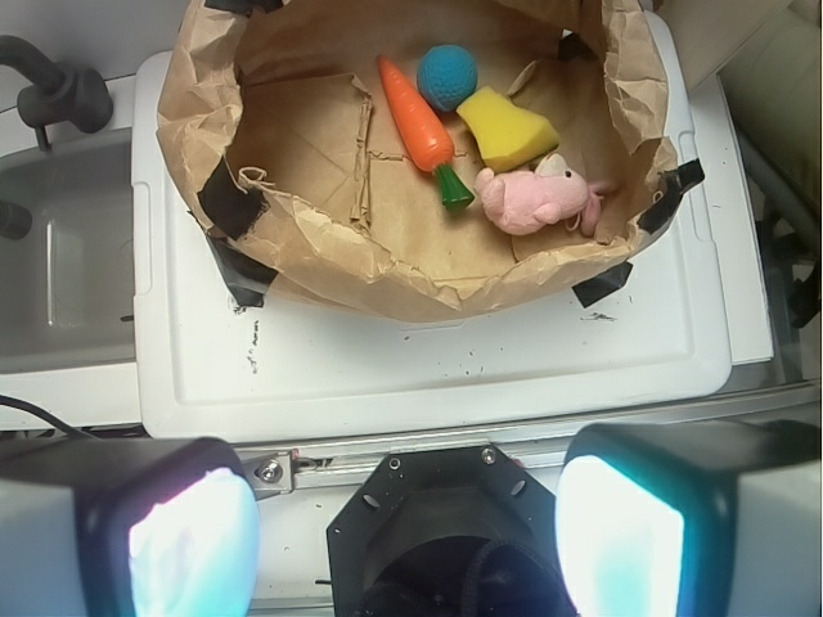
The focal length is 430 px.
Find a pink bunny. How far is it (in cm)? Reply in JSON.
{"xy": [534, 202], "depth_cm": 24.9}
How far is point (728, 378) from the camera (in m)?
0.266
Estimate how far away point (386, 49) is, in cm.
28.8
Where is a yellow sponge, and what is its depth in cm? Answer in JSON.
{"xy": [509, 129], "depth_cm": 25.5}
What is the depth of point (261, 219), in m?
0.174
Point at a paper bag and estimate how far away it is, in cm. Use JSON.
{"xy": [322, 251], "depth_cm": 16.8}
